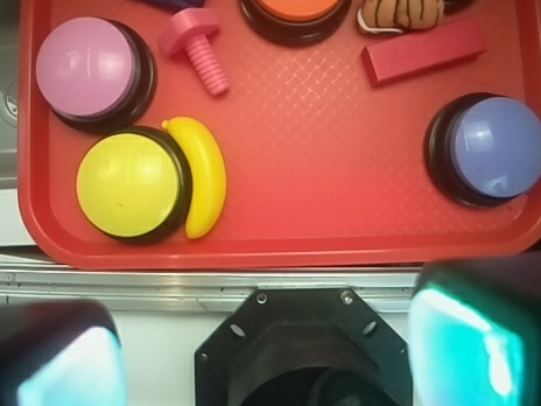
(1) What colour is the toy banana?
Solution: The toy banana is yellow.
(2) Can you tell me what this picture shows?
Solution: A tray seen from above holds several round push buttons and some toys, with parts of a gripper visible along the bottom edge.
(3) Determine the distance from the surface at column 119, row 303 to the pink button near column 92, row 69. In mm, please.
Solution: 167
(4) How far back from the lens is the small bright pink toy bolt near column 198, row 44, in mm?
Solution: 266
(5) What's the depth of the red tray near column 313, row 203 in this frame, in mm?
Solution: 289
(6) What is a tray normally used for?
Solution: Carrying or holding items.
